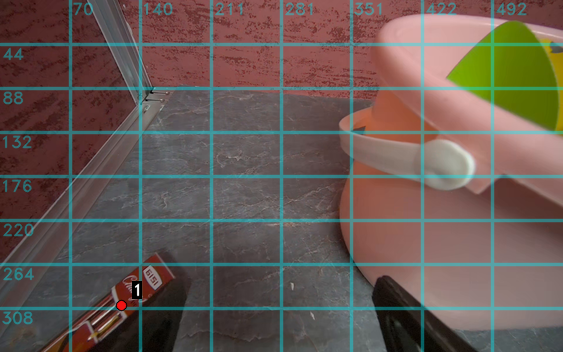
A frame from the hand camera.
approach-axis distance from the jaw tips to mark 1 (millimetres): 37
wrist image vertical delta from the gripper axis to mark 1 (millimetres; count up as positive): -75
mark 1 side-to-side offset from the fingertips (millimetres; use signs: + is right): -130
